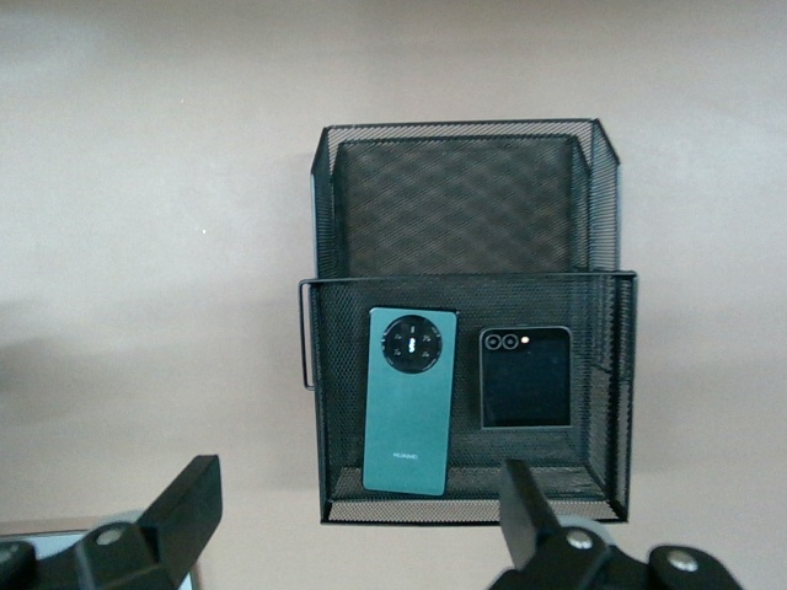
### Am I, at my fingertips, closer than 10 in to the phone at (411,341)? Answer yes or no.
Yes

